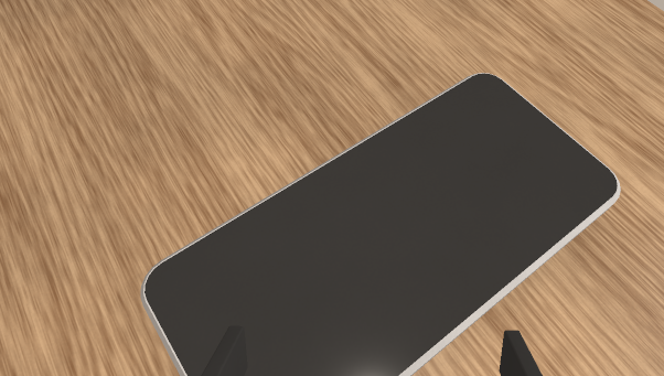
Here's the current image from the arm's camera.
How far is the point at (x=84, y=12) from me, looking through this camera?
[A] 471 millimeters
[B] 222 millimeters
B
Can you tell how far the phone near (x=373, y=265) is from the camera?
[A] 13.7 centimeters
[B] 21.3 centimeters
A
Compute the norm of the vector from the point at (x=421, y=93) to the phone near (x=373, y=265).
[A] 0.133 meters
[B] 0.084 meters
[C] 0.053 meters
B
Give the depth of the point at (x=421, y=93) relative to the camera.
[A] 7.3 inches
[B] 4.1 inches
A
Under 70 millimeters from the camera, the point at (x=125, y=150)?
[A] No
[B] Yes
A
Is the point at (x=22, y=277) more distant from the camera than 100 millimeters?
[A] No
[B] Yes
B
